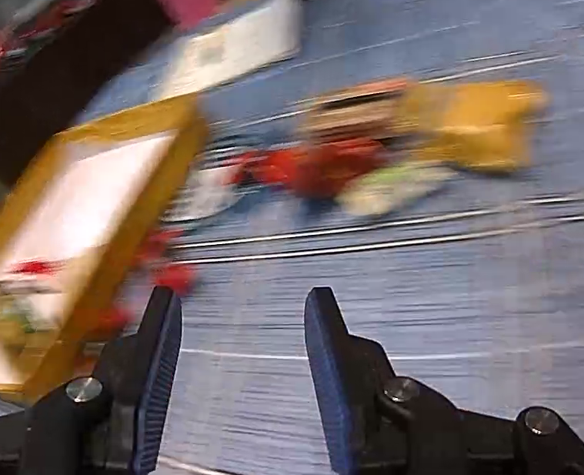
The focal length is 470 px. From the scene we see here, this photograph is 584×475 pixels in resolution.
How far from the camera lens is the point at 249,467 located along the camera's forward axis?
211 millimetres

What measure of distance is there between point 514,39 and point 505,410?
290mm

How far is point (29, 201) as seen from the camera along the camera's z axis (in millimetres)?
487

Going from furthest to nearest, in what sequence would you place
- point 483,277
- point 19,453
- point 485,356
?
point 483,277 > point 485,356 > point 19,453

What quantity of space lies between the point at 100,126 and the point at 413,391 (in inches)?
19.95

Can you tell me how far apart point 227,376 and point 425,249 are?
0.420 feet

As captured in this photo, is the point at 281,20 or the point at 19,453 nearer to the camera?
the point at 19,453

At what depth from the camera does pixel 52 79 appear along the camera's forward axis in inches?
52.03

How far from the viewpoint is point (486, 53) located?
1.104ft

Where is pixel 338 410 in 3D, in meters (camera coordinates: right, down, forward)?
(0.009, 0.032, 0.084)

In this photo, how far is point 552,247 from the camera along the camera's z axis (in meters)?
0.215

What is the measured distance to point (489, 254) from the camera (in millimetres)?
232

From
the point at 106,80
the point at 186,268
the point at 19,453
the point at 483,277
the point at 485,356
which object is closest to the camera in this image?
the point at 19,453

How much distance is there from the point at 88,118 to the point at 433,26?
582 millimetres

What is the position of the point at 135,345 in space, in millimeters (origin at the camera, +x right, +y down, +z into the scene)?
(-32, 23, 94)

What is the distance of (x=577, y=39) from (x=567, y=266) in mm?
205

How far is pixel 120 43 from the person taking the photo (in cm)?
144.2

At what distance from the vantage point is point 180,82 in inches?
21.96

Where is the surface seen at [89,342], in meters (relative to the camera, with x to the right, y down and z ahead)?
(-0.137, 0.076, 0.300)

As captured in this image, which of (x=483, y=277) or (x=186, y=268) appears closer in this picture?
(x=483, y=277)

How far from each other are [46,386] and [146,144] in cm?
29.4

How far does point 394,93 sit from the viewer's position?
1.037ft
